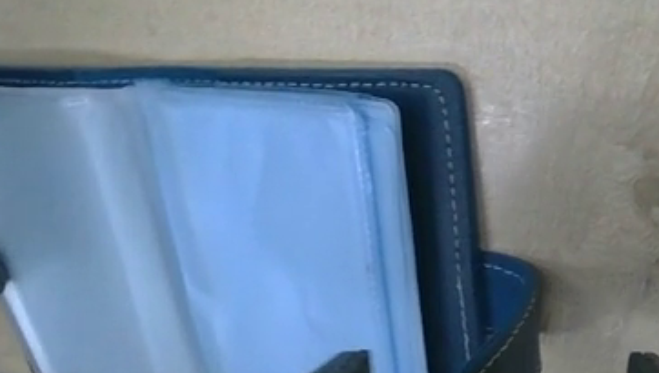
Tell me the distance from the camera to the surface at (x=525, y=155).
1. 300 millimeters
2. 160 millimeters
2
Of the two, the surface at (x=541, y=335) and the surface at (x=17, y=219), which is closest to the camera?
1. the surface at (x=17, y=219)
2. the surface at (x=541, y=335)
2
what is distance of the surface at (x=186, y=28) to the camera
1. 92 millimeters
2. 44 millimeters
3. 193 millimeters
3
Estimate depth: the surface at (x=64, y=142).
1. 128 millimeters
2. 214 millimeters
2
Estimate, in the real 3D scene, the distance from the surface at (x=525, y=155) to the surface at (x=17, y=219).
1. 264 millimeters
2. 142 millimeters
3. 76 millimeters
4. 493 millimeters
2
